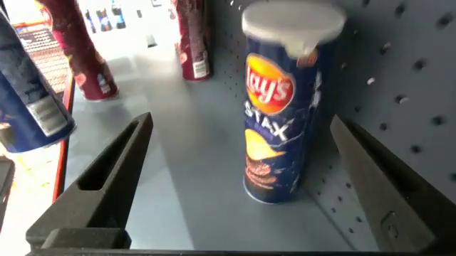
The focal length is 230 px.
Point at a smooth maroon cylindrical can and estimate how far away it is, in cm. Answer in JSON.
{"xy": [60, 11], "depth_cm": 31.7}
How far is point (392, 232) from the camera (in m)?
0.07
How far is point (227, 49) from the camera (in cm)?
39.8
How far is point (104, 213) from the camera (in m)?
0.07
